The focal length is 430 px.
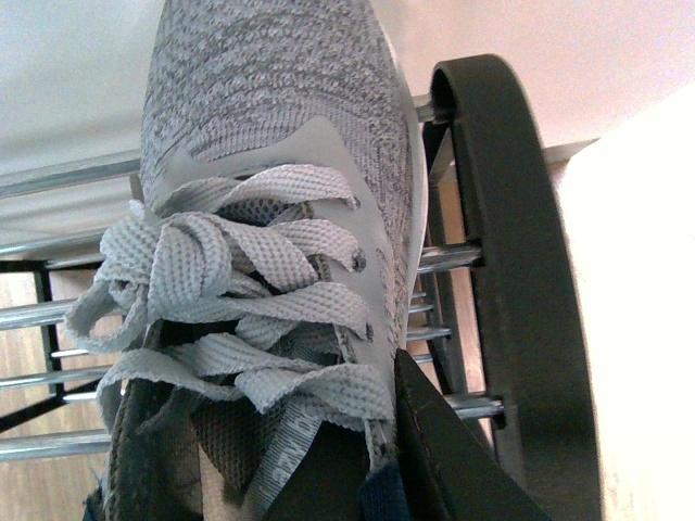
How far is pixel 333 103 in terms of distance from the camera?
10.4 cm

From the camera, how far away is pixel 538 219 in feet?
0.360

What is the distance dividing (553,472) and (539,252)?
0.053 meters

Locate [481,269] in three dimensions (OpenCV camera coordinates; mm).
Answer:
(36, 1, 115)

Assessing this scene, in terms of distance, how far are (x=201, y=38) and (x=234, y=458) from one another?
0.328 ft

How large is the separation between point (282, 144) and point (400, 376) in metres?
0.055

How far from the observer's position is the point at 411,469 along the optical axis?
7.0 centimetres

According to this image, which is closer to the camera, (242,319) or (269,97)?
(242,319)

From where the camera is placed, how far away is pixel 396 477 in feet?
0.225

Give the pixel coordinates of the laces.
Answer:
(250, 304)

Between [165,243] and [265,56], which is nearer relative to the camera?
[165,243]

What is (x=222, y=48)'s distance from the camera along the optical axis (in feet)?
0.350

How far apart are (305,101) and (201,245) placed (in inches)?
2.01

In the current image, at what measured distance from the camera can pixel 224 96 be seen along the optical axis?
4.02 inches

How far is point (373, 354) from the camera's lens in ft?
0.250

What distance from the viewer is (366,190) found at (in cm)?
9.9

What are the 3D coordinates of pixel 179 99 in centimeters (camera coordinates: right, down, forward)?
(-4.2, -4.2, 10.8)
